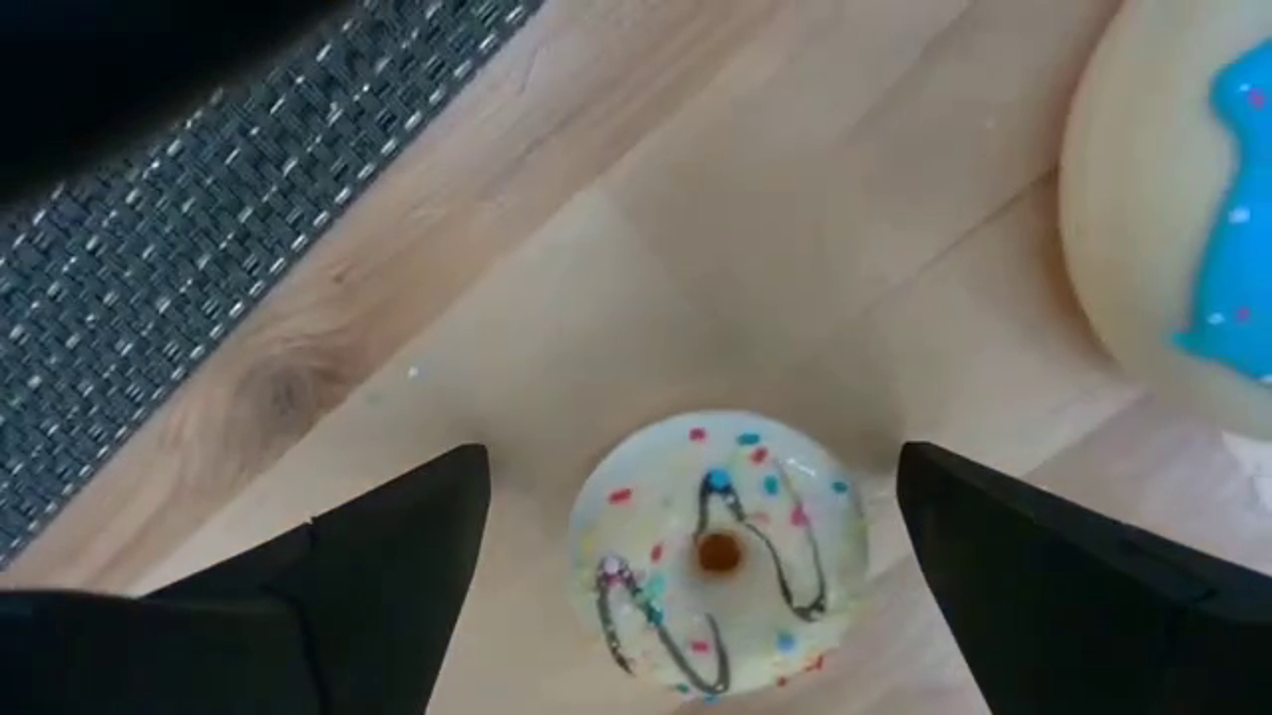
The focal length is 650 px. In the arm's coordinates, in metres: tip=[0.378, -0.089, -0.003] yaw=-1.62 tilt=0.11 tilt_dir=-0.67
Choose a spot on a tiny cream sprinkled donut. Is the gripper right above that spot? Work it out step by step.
Tiny cream sprinkled donut: pixel (718, 557)
Spot straight below the gripper: (700, 476)
Offset right in the image: about 0.001 m
Offset up in the image: about -0.008 m
Image right, in the arm's axes = (cos(yaw), sin(yaw)) = (cos(-1.62), sin(-1.62)) = (-0.049, -0.999)
Image up, in the arm's axes = (-sin(yaw), cos(yaw)) = (0.999, -0.049)
Move = offset right * image right + offset up * image up = 0.001 * (-0.049, -0.999) + (-0.008) * (0.999, -0.049) = (-0.008, -0.001) m
New position = tip + move = (0.378, -0.089) + (-0.008, -0.001) = (0.370, -0.090) m
Length of the move = sqrt((-0.008)^2 + (-0.001)^2) = 0.008 m
Lined up (within 0.02 m)? 0.008 < 0.02, so yes
